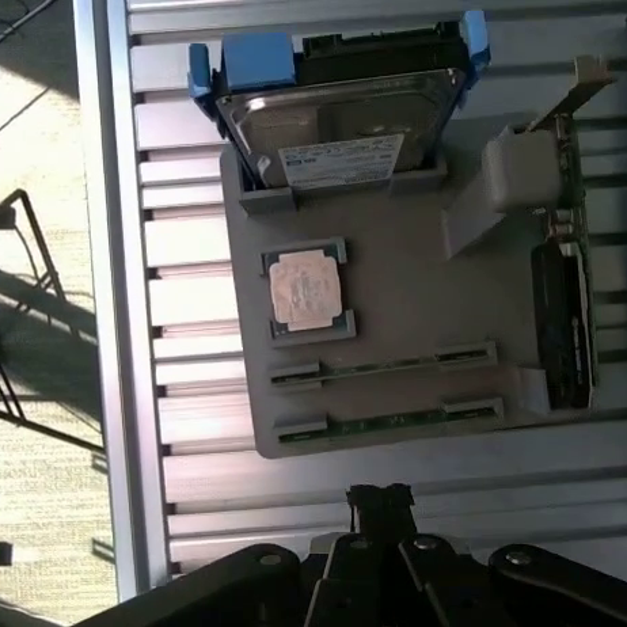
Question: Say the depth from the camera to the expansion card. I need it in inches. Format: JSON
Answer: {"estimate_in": 11.4}

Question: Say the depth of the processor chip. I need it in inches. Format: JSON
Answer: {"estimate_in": 13.3}

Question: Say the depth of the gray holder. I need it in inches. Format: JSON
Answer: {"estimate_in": 13.9}

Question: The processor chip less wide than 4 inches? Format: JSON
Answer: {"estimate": true}

